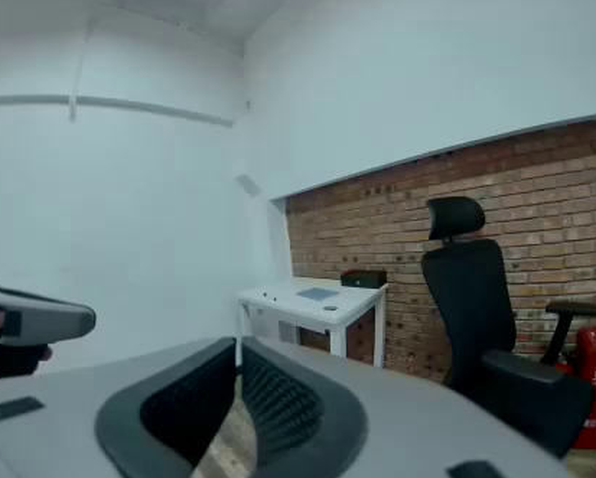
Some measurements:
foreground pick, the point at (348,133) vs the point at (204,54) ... the point at (348,133)
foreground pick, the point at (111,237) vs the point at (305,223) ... the point at (111,237)
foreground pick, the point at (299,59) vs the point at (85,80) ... the point at (85,80)
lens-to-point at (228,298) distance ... 1.59 m
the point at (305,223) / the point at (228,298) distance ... 0.84 m
